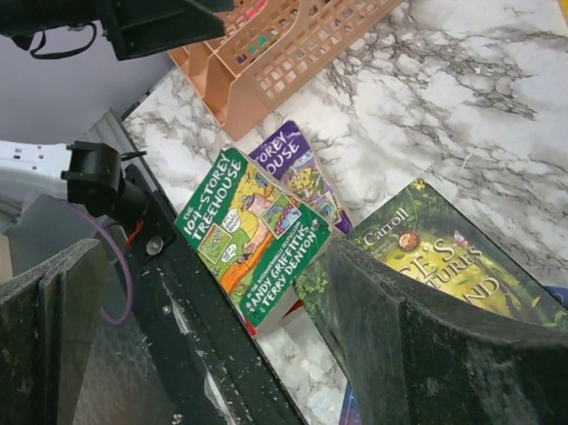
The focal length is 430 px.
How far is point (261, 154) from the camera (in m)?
0.543
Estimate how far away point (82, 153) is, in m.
0.585
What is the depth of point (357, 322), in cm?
11.4
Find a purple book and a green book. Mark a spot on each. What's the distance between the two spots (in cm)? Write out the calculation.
Purple book: pixel (283, 156), depth ~ 52.1 cm
Green book: pixel (257, 235), depth ~ 46.4 cm
Offset across the image ~ 9.8 cm
Depth offset = 52.1 - 46.4 = 5.7 cm
Straight-line distance = sqrt(offset across the image**2 + depth offset**2) = sqrt(9.8**2 + 5.7**2) = 11.3 cm
